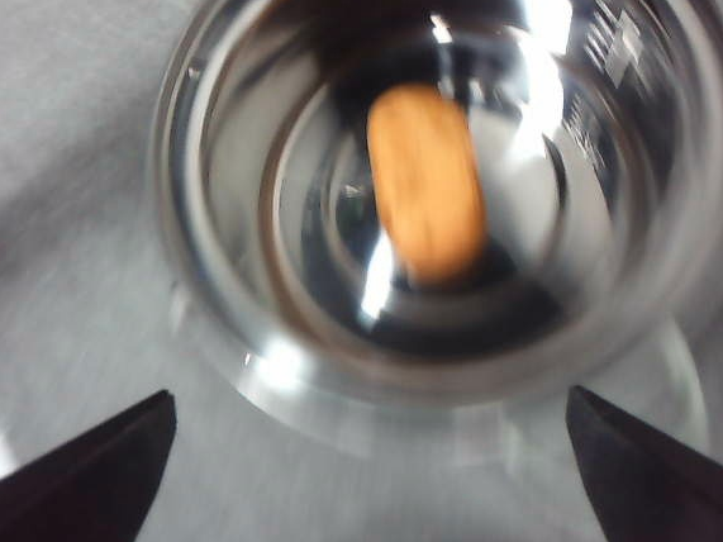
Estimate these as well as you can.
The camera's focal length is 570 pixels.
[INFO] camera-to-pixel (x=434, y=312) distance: 0.299 meters.
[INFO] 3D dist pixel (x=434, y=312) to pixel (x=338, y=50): 0.145 meters.
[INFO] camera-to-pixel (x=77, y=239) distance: 0.407 meters.
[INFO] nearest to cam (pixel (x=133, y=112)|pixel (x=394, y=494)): Pixel (x=394, y=494).
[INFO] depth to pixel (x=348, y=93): 0.313 meters.
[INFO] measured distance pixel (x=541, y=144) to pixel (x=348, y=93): 0.111 meters.
